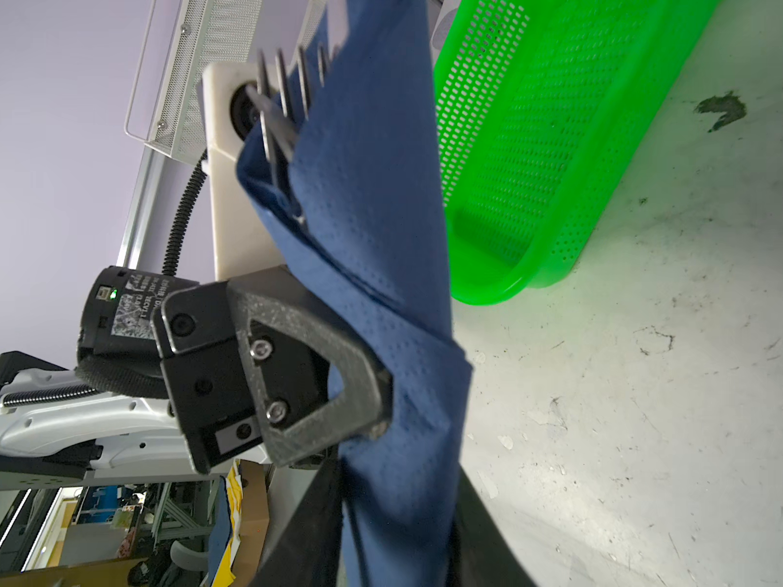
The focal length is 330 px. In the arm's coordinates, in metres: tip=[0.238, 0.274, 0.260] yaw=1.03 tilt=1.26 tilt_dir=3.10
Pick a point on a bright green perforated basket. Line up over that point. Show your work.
Bright green perforated basket: pixel (555, 152)
Going straight down, the gripper lands at: (691, 477)
Gap right in the picture ≈ -0.005 m
Gap up in the picture ≈ 0.285 m
Picture right, in the arm's axes = (cos(yaw), sin(yaw)) = (cos(1.03), sin(1.03)) = (0.515, 0.857)
Picture up, in the arm's axes = (-sin(yaw), cos(yaw)) = (-0.857, 0.515)
Move = gap right · picture right + gap up · picture up = -0.005 · (0.515, 0.857) + 0.285 · (-0.857, 0.515) = (-0.247, 0.142) m
New position = tip + move = (0.238, 0.274) + (-0.247, 0.142) = (-0.009, 0.416) m
Distance to move = √((-0.247)² + 0.142²) = 0.285 m
Lined up already (within 0.02 m)? 0.285 ≥ 0.02, so no
